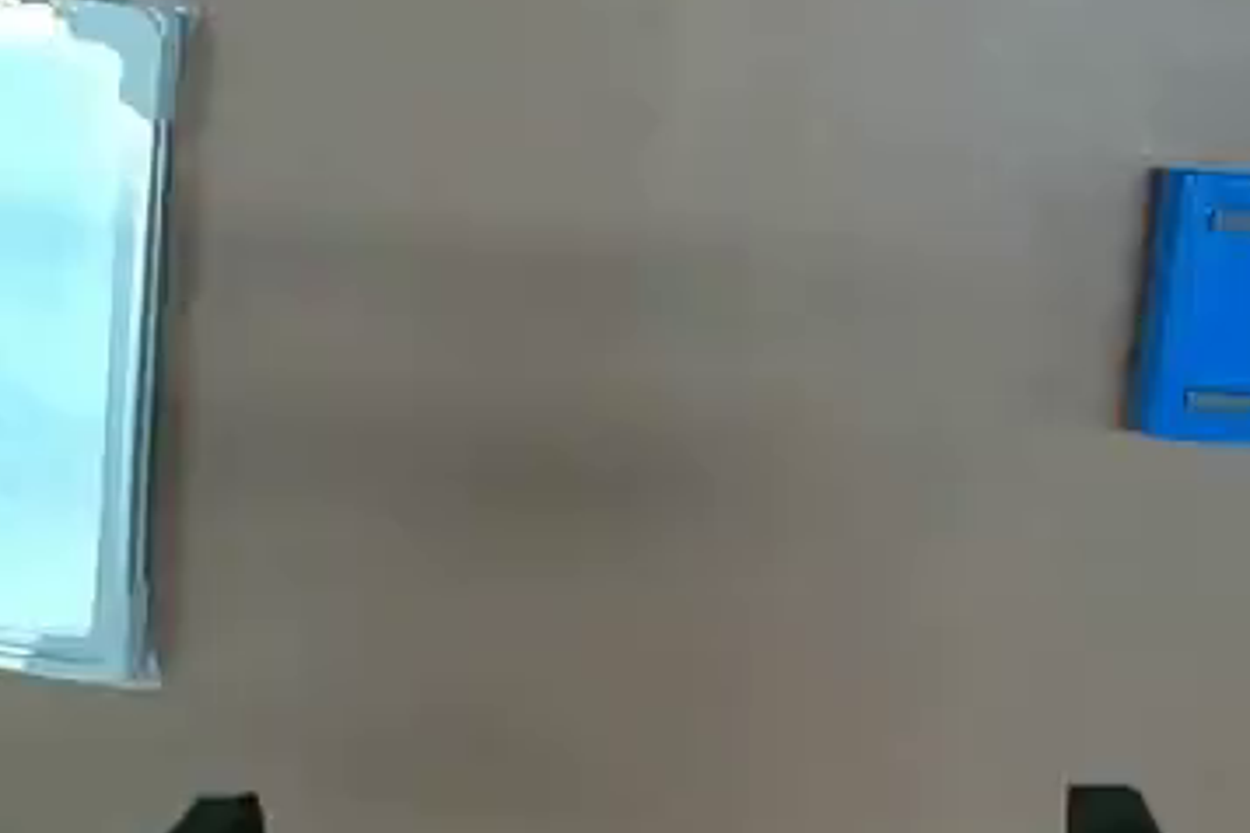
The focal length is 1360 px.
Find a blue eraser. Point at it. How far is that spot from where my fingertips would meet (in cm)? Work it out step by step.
Where the fingertips would meet: pixel (679, 795), depth ≈ 15.6 cm
Blue eraser: pixel (1227, 225), depth ≈ 52.9 cm
Ahead = object depth - fingertip depth = 52.9 - 15.6 = 37.3 cm
Right of the fingertips ≈ 19.3 cm
Down from the fingertips ≈ -9.2 cm
Straight-line distance = √(ahead² + right² + down²) = √(37.3² + 19.3² + (-9.2)²) = 43.0 cm
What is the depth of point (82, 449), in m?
0.58
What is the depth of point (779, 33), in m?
0.56
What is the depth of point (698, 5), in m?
0.56
